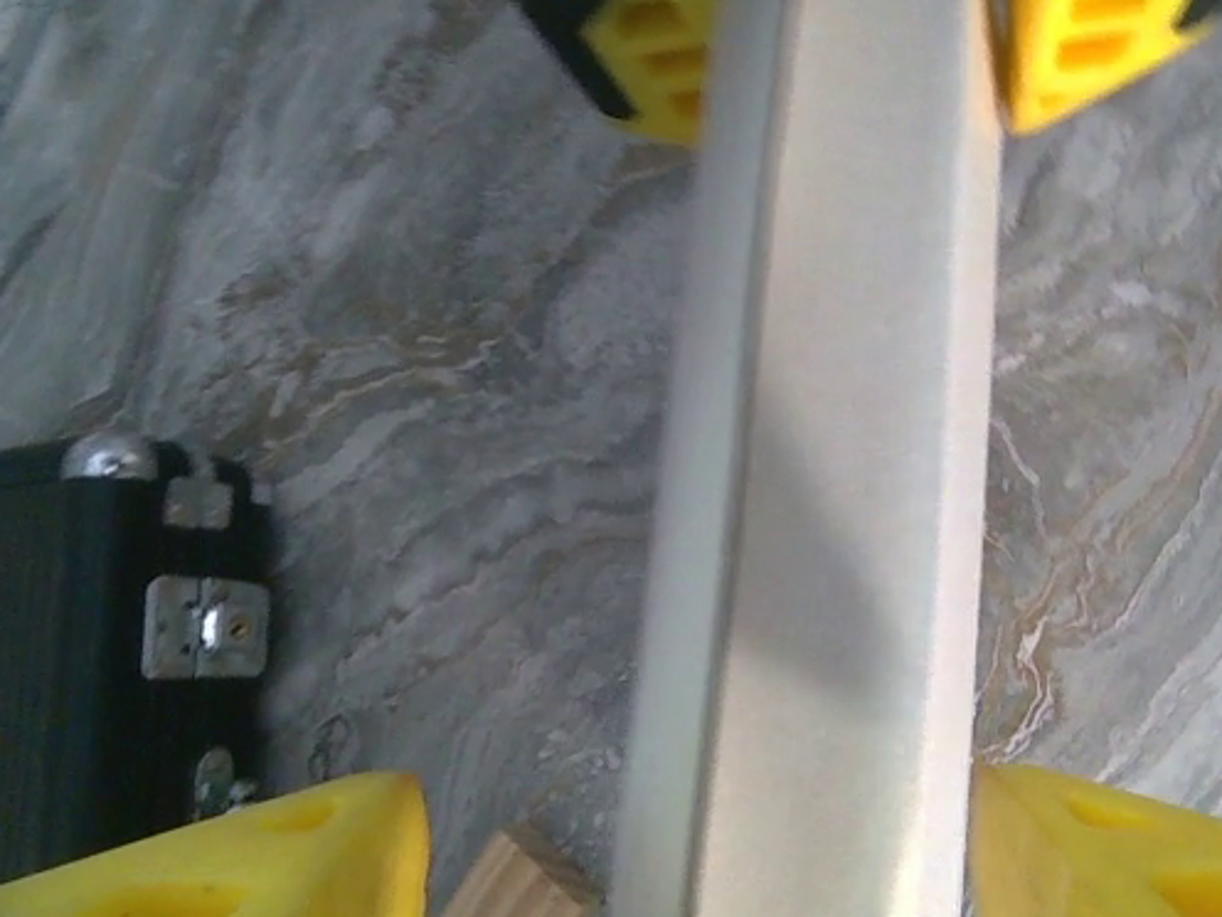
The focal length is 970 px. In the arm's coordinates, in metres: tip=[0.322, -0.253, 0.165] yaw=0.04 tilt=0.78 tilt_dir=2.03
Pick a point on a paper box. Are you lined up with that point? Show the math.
Paper box: pixel (829, 486)
Where the gripper would land if it went straight down: (693, 823)
Gap right in the image ~ 0.016 m
Gap up in the image ~ 0.030 m
Image right, in the arm's axes = (cos(yaw), sin(yaw)) = (cos(0.04), sin(0.04)) = (0.999, 0.040)
Image up, in the arm's axes = (-sin(yaw), cos(yaw)) = (-0.040, 0.999)
Move = gap right * image right + gap up * image up = 0.016 * (0.999, 0.040) + 0.030 * (-0.040, 0.999) = (0.015, 0.031) m
Target = tip + move = (0.322, -0.253) + (0.015, 0.031) = (0.337, -0.222) m
Length of the move = sqrt(0.015**2 + 0.031**2) = 0.034 m
Lined up (within 0.02 m)? 0.034 >= 0.02, so no
